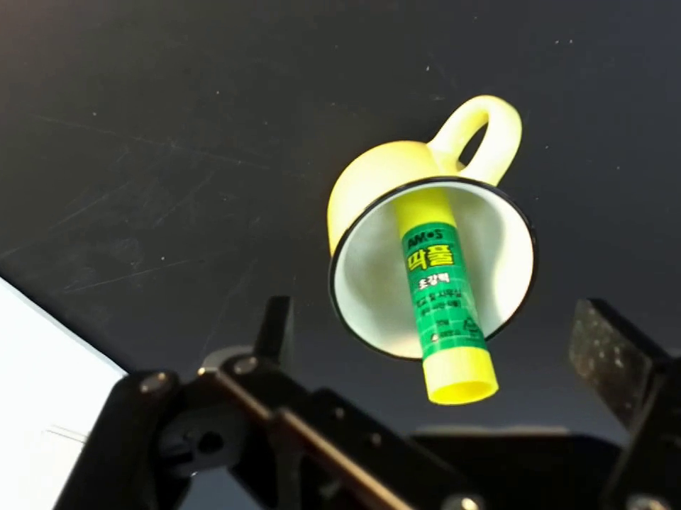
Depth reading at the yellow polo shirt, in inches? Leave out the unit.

not in frame

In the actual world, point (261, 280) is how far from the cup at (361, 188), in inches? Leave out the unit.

4

